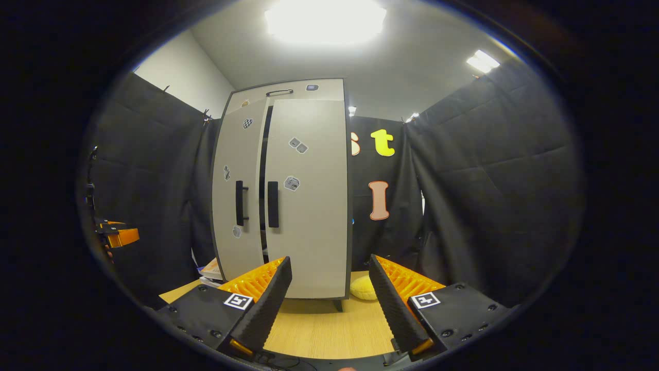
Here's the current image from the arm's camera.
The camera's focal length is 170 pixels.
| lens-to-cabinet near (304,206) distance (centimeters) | 49.9 |
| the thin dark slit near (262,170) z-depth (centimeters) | 49.5 |
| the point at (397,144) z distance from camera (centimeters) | 133.0 |
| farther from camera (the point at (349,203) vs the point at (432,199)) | point at (432,199) |
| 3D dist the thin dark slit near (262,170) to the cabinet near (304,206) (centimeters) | 18.6 |
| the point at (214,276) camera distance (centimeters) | 58.1 |
